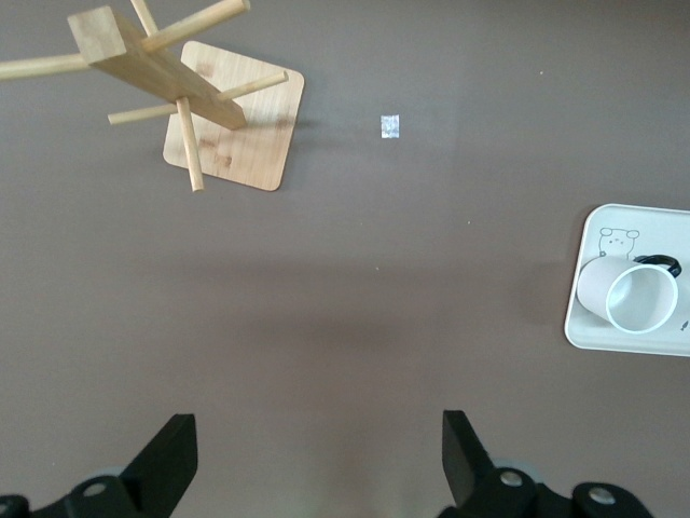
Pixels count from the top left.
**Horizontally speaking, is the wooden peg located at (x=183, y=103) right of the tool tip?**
nope

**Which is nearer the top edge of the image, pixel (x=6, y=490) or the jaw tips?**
the jaw tips

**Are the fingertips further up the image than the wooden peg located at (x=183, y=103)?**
nope

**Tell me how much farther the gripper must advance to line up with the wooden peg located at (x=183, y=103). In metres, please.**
0.198 m

